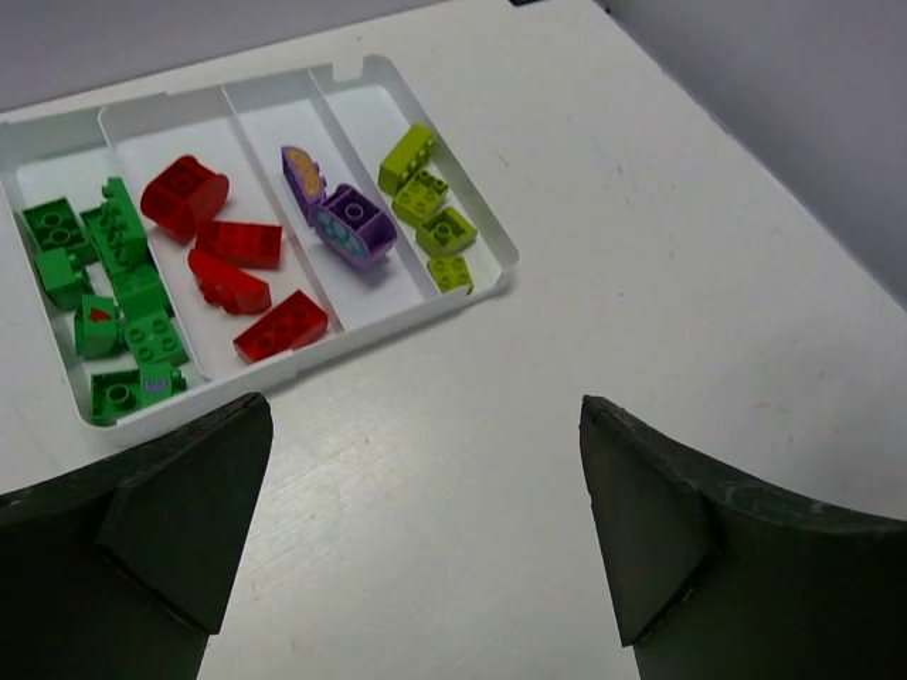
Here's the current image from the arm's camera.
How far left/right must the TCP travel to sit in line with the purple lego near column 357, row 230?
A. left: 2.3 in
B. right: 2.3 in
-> A.
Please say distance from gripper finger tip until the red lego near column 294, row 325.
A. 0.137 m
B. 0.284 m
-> B.
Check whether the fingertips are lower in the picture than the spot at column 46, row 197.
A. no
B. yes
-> B.
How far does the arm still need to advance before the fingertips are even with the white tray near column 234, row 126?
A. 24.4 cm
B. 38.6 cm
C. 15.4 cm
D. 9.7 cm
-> B.
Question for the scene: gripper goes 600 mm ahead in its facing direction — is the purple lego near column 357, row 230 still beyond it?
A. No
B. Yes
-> A.
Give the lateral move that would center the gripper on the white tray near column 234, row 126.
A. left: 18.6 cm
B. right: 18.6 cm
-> A.
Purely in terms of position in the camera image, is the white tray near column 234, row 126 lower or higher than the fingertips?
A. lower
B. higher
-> B.
